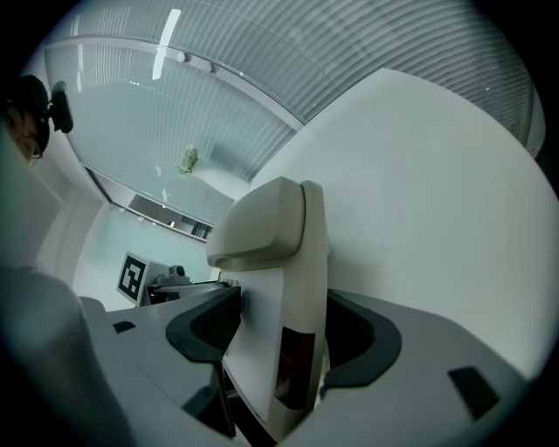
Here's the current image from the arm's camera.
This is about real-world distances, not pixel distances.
Q: distance between the point at (x=299, y=253) and the point at (x=241, y=107)? roughly 48.1 cm
nearer the camera? the point at (x=322, y=104) or the point at (x=224, y=148) the point at (x=322, y=104)
camera to the point at (x=241, y=107) distance pls roughly 33.4 cm
Distance of the point at (x=314, y=253) from the lens? roughly 7.4 cm
Range to the point at (x=197, y=137)? roughly 42.4 cm
What's the depth to the point at (x=299, y=253)? roughly 7.7 cm
Give me the depth of the point at (x=202, y=299). roughly 7.3 cm
